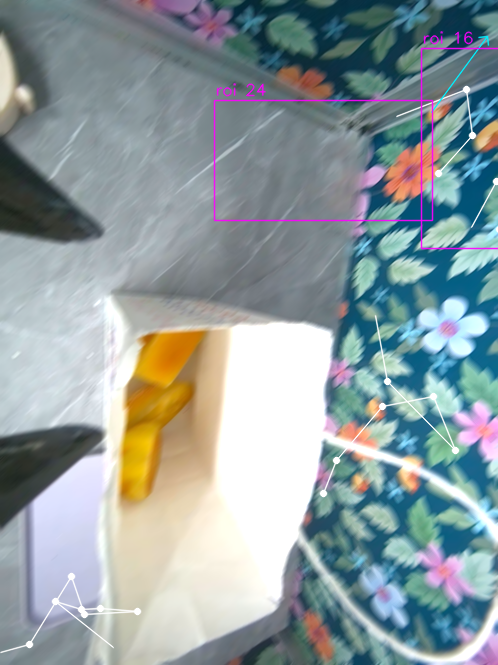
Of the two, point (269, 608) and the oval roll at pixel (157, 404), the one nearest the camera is point (269, 608).
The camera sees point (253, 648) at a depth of 69.7 centimetres.
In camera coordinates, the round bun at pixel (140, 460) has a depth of 29.0 centimetres.
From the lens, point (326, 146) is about 46.6 centimetres away.
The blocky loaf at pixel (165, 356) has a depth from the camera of 33.1 centimetres.
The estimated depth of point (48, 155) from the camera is 30.6 centimetres.
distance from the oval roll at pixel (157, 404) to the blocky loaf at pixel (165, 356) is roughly 7.4 centimetres
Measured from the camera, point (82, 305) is 35.0 centimetres away.
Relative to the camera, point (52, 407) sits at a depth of 35.7 centimetres.
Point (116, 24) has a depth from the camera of 32.6 centimetres.
